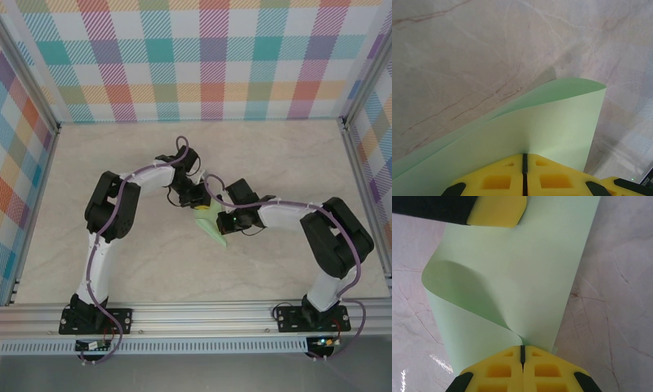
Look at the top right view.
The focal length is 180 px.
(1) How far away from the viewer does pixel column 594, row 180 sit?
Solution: I'd say 6.3 cm.
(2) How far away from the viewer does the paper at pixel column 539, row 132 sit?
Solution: I'd say 8.7 cm.
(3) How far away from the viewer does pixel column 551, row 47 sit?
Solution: I'd say 7.5 cm.
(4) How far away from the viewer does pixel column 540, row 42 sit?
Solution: I'd say 7.0 cm.
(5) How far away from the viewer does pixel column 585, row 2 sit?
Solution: I'd say 7.7 cm.
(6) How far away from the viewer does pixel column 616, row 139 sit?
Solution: I'd say 17.4 cm.
